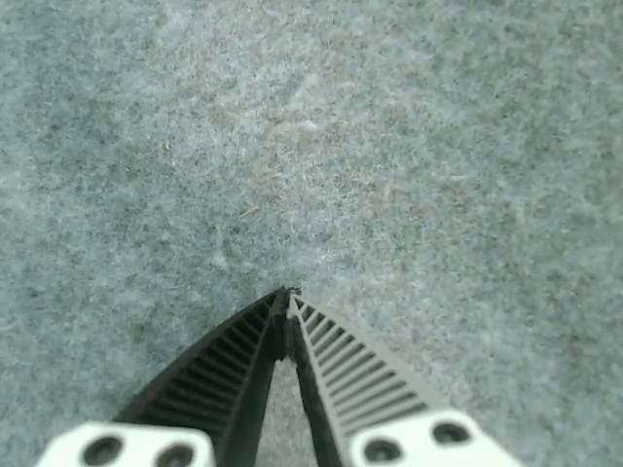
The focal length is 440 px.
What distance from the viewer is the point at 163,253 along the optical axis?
13.7cm

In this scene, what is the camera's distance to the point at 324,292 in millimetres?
135

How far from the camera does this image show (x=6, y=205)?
140mm

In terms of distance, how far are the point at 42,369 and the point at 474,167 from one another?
0.482ft

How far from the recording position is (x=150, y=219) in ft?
0.454

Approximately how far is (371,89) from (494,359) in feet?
0.303

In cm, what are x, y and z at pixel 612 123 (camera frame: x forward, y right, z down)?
(14.1, 9.6, -3.5)

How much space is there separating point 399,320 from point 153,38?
0.121 m

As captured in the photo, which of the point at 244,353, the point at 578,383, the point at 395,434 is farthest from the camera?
the point at 578,383

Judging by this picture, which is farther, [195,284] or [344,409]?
[195,284]

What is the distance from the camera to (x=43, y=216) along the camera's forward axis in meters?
0.139

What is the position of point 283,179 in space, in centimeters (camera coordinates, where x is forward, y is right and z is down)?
(13.9, -0.9, -1.7)

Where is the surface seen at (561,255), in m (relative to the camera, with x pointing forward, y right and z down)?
(0.136, 0.077, 0.007)

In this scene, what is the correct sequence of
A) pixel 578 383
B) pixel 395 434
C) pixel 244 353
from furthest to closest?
1. pixel 578 383
2. pixel 244 353
3. pixel 395 434

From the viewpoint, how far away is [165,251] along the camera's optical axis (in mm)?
137

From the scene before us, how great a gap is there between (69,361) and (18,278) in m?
0.031

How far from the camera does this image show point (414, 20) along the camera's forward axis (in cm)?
14.5

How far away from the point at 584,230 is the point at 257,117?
10.8 centimetres

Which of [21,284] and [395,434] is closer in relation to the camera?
[395,434]

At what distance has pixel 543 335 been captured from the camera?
0.133 m

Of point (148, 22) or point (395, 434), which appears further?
point (148, 22)

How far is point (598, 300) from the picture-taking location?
13.4cm

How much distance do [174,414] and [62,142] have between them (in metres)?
0.103
